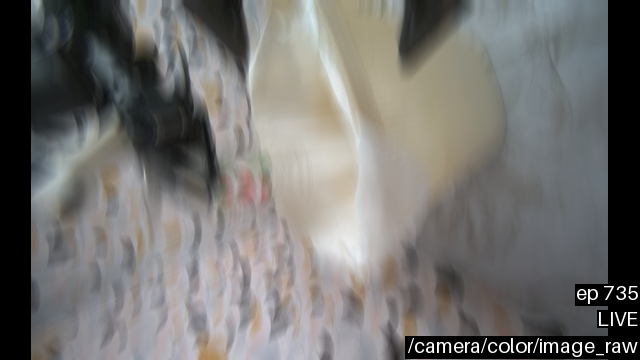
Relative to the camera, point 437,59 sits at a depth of 221 millimetres.
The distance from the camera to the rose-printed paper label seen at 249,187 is 190 millimetres.
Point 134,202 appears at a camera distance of 677 millimetres.
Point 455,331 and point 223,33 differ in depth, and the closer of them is point 223,33.
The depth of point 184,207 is 177 millimetres.
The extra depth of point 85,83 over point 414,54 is 117 millimetres.
